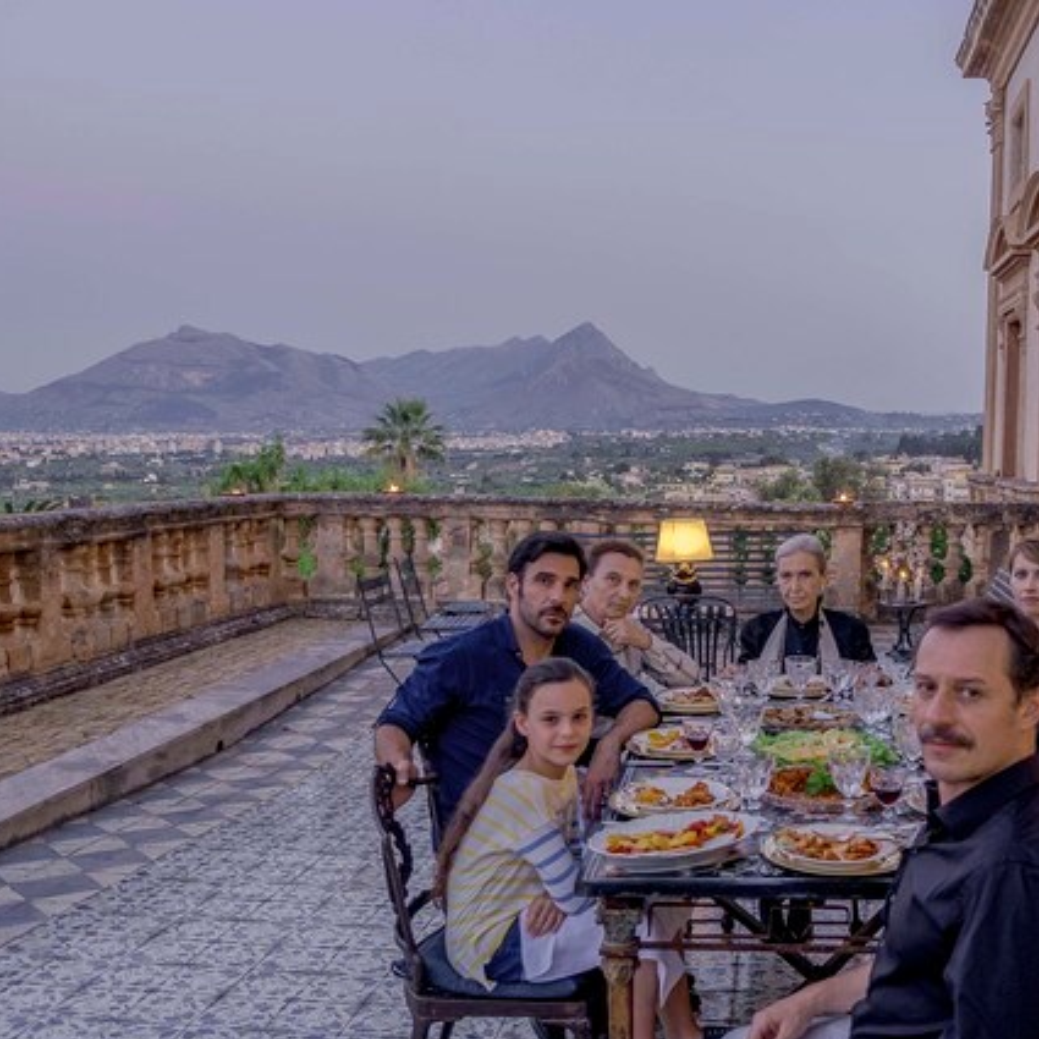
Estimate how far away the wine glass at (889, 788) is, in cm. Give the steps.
Edges: (888, 765), (888, 818)
Actual size ≈ 14.1 cm
Size in the image = 818 - 765 = 53 px
Focal length ≈ 1230 px
Distance = focal length × actual size / size in the image = 1230 × 14.1 / 53 = 327.2 cm
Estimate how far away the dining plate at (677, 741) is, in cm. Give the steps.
Edges: (629, 745), (714, 745)
Actual size ≈ 28.1 cm
Size in the image = 714 - 629 = 85 px
Distance = focal length × actual size / size in the image = 1230 × 28.1 / 85 = 406.6 cm
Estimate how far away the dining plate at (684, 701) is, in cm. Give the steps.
Edges: (659, 704), (718, 700)
Actual size ≈ 23.1 cm
Size in the image = √((718 - 659)² + (704 - 700)²) = 59 px
Distance = focal length × actual size / size in the image = 1230 × 23.1 / 59 = 481.6 cm
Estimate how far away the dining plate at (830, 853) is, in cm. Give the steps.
Edges: (760, 850), (902, 850)
Actual size ≈ 33.8 cm
Size in the image = 902 - 760 = 142 px
Distance = focal length × actual size / size in the image = 1230 × 33.8 / 142 = 292.8 cm
